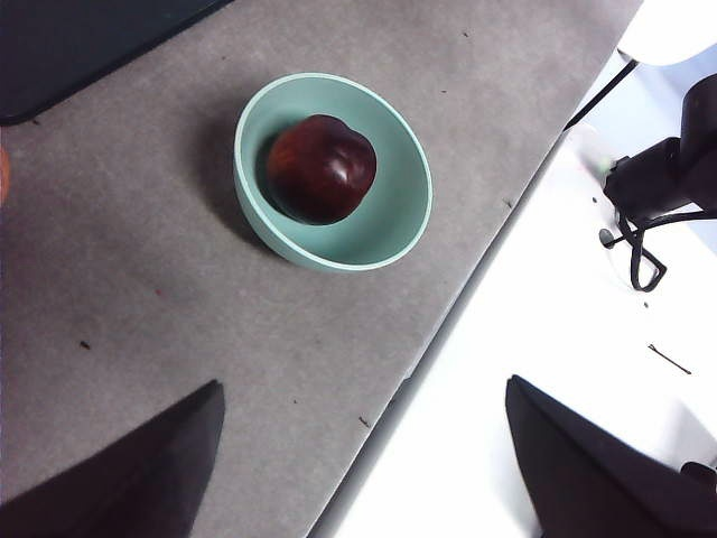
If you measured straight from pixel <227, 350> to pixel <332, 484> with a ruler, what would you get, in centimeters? 9.7 centimeters or so.
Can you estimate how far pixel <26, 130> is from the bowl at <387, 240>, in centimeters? About 20.4 centimeters apart.
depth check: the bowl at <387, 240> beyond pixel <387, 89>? No
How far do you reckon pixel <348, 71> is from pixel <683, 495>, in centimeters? It's about 36.4 centimeters.
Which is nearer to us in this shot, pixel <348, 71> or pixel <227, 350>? The closer one is pixel <227, 350>.
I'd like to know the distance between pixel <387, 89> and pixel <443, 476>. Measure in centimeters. That's roughly 28.3 centimeters.
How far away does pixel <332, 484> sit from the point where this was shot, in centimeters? It's 29.1 centimeters away.
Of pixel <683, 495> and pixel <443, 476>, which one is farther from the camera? Pixel <443, 476> is farther.
